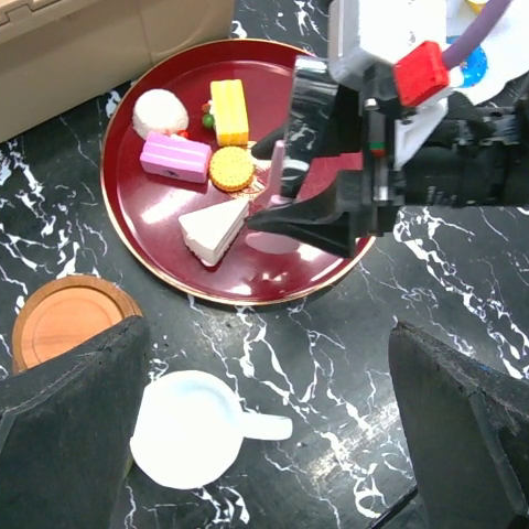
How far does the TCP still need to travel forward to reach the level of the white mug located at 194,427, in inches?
The remaining forward travel before the fingers are even with the white mug located at 194,427 is 2.3 in.

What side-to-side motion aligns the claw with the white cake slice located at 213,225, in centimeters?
Measured sideways from the fingers, the position of the white cake slice located at 213,225 is 5.5 cm left.

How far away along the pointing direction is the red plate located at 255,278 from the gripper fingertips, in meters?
In the gripper's forward direction, the gap from the tips to the red plate located at 255,278 measures 0.221 m.

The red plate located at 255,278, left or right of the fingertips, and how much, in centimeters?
For the fingers to line up with the red plate located at 255,278, the hand should shift 1.7 cm left.

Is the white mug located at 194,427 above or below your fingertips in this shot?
In the shot, the white mug located at 194,427 is below the fingertips.

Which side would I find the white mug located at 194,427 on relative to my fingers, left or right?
In the photo, the white mug located at 194,427 is found to the left of the gripper.

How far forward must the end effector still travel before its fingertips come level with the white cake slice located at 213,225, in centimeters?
Ignoring sideways offset, the white cake slice located at 213,225 is ahead of the fingertips along the approach axis by 23.7 cm.

